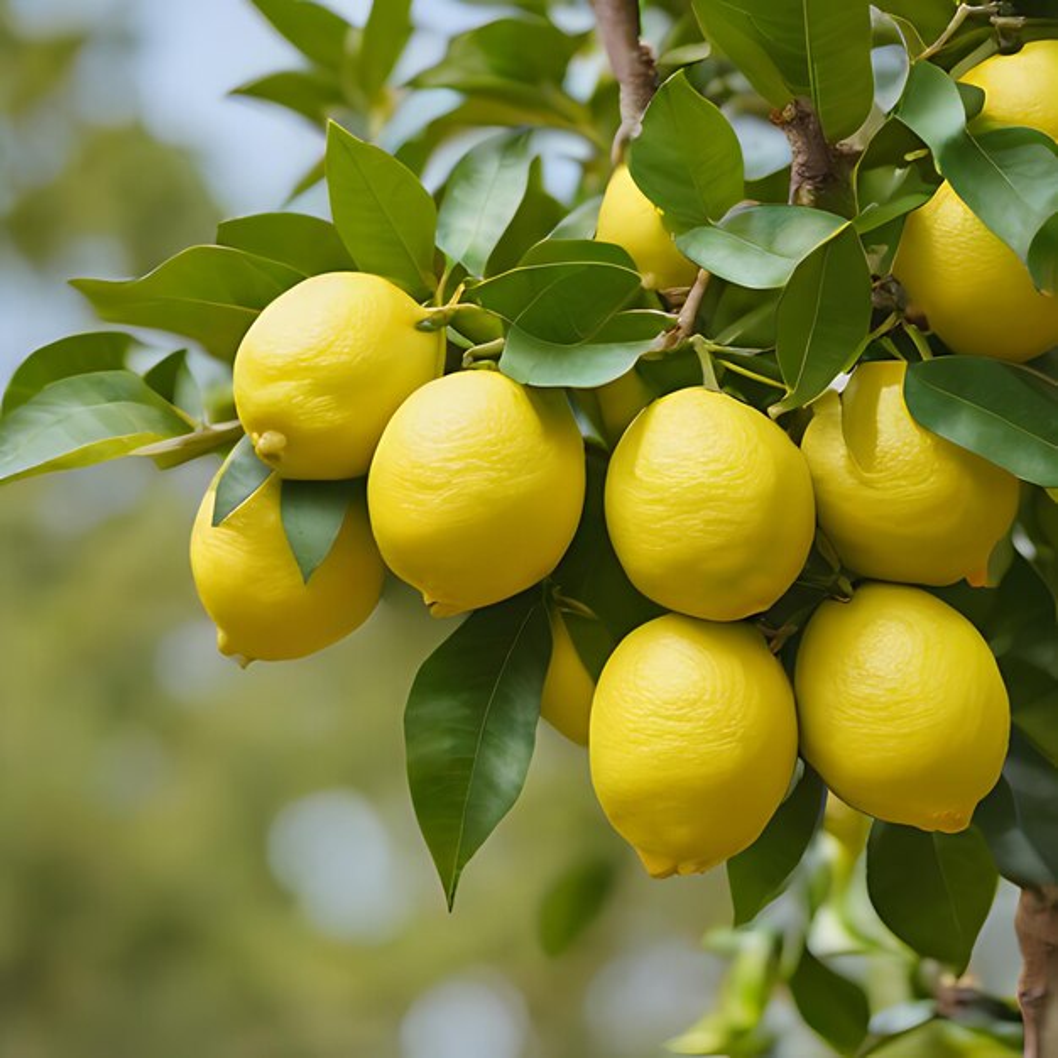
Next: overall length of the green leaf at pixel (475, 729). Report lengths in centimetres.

approx. 10.4 centimetres

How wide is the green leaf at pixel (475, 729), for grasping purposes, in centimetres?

approx. 4.4 centimetres

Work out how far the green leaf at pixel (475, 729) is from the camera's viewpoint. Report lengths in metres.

approx. 0.666 metres

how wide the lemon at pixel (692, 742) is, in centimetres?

approx. 6.2 centimetres

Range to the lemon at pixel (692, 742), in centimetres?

approx. 60.1 centimetres

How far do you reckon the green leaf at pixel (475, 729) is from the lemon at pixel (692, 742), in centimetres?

approx. 9.4 centimetres

